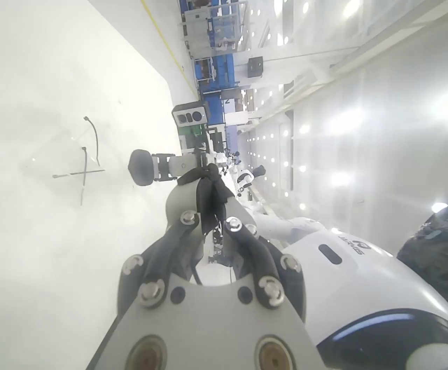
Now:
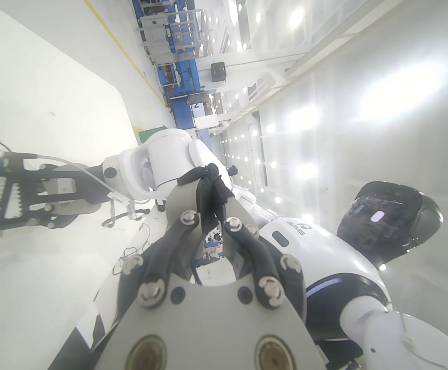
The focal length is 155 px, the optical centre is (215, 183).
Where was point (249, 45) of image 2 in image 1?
[291, 39]
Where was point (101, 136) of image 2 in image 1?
[151, 127]
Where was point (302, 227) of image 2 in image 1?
[359, 245]
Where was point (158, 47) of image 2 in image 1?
[198, 41]
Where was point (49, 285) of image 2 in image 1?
[107, 263]
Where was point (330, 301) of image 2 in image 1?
[394, 338]
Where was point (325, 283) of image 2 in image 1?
[389, 316]
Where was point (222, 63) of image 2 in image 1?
[261, 57]
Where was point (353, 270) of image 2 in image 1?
[426, 307]
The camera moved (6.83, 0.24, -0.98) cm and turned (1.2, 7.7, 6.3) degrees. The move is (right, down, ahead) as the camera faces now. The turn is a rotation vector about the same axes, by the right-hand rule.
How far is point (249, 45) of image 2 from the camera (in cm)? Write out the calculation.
Same point in image 1: (291, 39)
Lens distortion: small
With the camera's turn undone = (291, 39) rotated by (-1.2, -7.7, -6.3) degrees = (251, 46)
Disparity in x = 251 - 249 = 2 px, too small to triangulate
Depth: about 518.2 cm
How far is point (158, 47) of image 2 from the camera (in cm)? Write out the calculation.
Same point in image 1: (198, 41)
Lens distortion: small
With the camera's turn undone = (198, 41) rotated by (-1.2, -7.7, -6.3) degrees = (161, 47)
Disparity in x = 161 - 158 = 3 px, too small to triangulate
Depth: about 403.9 cm
